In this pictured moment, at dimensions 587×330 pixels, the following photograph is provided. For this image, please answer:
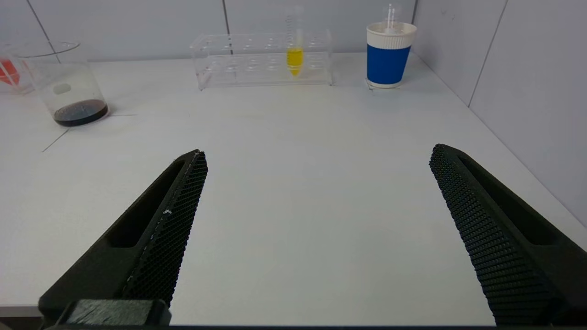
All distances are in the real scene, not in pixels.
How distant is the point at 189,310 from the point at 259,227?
0.293 feet

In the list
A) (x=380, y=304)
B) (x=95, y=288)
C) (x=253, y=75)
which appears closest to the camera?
(x=95, y=288)

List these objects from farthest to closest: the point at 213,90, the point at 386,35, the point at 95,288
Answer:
1. the point at 213,90
2. the point at 386,35
3. the point at 95,288

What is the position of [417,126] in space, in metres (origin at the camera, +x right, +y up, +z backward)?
(0.166, 0.059, -0.409)

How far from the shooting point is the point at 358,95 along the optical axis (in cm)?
49.0

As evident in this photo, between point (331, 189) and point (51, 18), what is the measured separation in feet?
2.367

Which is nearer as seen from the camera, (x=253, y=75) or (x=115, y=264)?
(x=115, y=264)

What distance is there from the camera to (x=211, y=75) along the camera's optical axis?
1.753 feet

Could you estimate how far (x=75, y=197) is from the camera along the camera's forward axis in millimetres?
320

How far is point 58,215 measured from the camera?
11.79 inches

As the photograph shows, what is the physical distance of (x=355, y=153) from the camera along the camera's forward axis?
363mm

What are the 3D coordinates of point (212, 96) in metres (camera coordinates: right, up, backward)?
(-0.141, 0.124, -0.506)

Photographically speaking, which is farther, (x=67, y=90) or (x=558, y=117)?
(x=67, y=90)

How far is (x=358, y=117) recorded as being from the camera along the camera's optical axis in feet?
1.418

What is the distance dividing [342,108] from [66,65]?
384mm

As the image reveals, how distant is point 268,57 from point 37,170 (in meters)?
0.446

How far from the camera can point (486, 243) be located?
86mm

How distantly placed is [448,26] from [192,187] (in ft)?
1.782

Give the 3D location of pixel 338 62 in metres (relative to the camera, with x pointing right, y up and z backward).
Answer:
(0.088, 0.219, -0.612)

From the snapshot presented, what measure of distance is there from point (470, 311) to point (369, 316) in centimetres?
7.1

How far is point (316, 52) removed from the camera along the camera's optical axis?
64.8 centimetres

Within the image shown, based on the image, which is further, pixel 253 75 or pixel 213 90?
pixel 253 75

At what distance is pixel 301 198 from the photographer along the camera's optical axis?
0.306 meters
